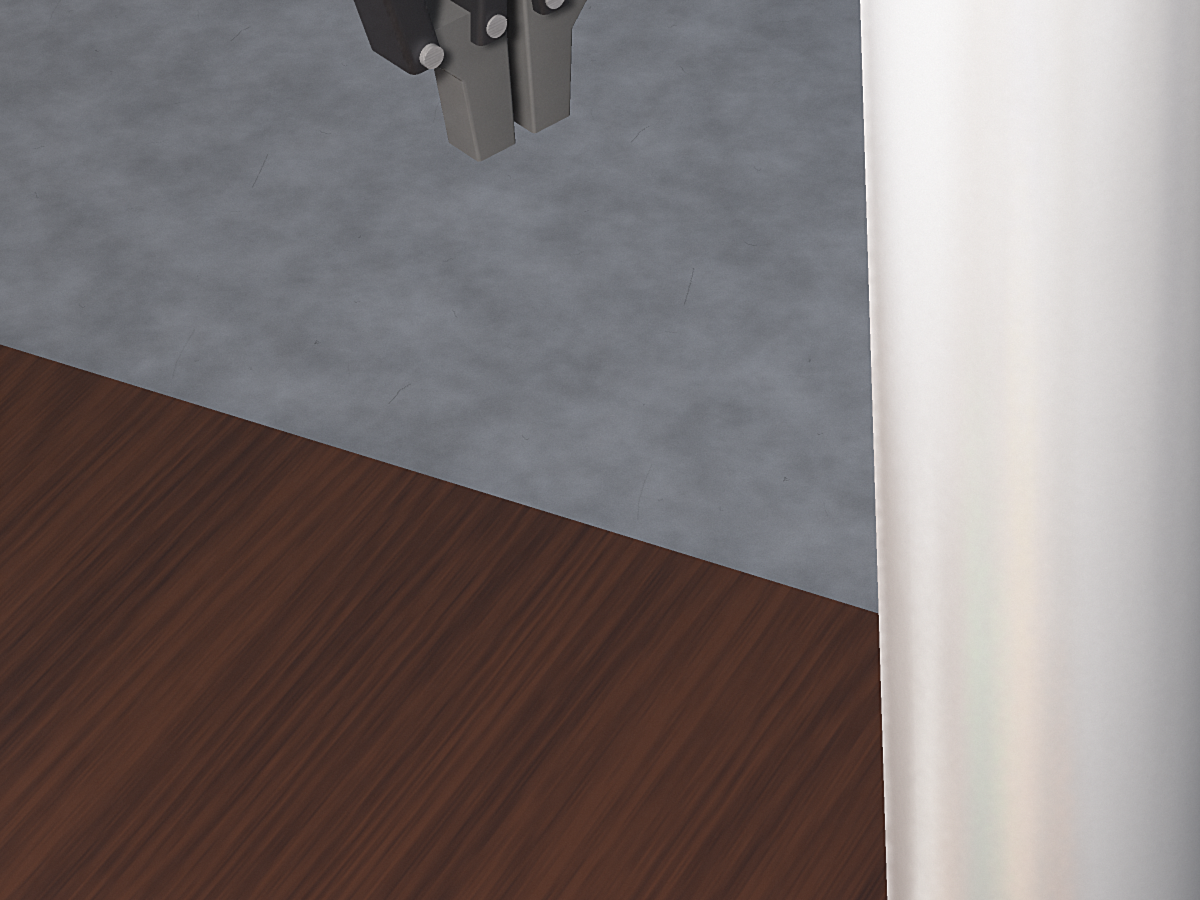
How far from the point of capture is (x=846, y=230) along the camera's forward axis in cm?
242.1

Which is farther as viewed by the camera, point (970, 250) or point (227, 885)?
point (227, 885)

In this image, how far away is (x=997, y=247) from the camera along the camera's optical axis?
28.4 centimetres

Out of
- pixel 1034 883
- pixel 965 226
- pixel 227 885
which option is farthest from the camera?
pixel 227 885

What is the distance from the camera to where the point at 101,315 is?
7.766ft

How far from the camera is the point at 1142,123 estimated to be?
276mm

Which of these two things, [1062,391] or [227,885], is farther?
[227,885]

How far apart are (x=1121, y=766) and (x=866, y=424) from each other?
6.321 ft

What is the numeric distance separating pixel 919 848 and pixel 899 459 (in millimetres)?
45

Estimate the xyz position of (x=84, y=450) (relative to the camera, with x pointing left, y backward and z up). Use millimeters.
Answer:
(159, -987, 0)

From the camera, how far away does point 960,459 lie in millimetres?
298

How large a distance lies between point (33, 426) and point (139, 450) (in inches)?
1.47

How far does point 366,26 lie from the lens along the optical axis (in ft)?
1.937

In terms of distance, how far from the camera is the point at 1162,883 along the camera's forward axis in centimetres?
31.8

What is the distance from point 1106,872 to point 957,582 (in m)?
0.035

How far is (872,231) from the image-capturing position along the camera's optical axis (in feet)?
0.981

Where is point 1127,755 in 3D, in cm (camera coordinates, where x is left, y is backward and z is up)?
(-5.1, -30.9, -3.0)

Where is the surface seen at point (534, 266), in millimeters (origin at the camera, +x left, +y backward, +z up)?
(49, -2398, 138)

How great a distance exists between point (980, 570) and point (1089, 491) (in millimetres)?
14

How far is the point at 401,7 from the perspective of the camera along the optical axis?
57.8cm

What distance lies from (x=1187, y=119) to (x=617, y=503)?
1.897 metres

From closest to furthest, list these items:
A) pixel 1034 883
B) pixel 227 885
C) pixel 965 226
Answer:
pixel 965 226
pixel 1034 883
pixel 227 885

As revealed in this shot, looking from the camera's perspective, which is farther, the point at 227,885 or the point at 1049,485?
the point at 227,885
